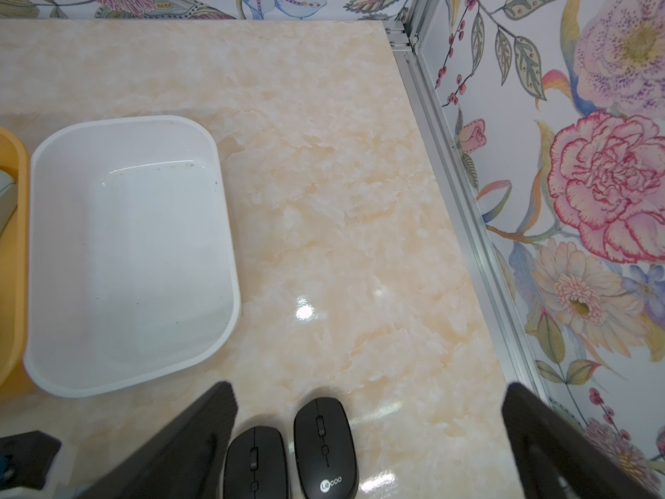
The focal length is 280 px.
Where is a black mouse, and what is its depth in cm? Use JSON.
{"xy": [324, 440], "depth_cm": 28.2}
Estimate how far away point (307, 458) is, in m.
0.275
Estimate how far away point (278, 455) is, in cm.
27.5
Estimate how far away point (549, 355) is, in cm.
40.6
